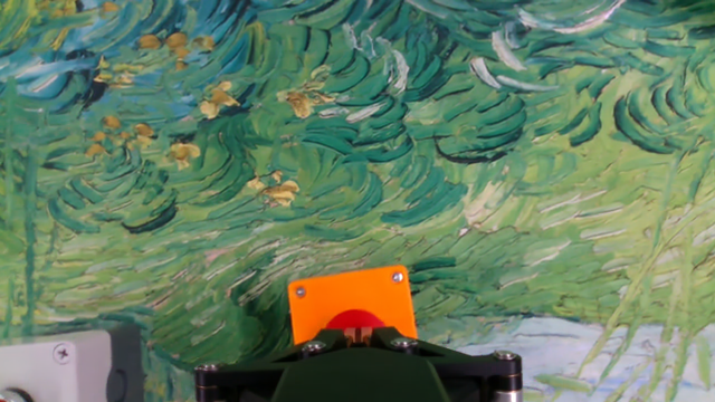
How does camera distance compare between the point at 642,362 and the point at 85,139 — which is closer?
the point at 642,362

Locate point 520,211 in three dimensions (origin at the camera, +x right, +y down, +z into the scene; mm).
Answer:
(114, 2, 364)

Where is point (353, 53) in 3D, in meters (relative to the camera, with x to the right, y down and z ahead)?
(-0.006, -0.116, 0.378)

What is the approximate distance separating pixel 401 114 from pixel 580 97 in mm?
131

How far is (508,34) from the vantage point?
0.375 meters

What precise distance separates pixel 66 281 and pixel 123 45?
7.13 inches

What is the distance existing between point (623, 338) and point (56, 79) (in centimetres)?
45.6

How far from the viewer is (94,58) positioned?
383 mm

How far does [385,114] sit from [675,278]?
9.28 inches

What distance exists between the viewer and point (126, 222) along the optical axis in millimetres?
372

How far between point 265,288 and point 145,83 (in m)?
0.179

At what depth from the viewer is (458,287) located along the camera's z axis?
0.360m

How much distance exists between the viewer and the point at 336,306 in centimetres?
29.9

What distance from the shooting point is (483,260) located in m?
0.361

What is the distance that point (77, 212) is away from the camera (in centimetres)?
37.3

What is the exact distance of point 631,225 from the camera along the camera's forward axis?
36.0cm

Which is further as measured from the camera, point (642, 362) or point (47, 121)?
point (47, 121)

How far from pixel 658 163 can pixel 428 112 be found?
16.9 centimetres

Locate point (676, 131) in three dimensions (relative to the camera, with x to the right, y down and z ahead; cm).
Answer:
(22.7, -5.6, 36.5)

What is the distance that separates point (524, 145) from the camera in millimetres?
368
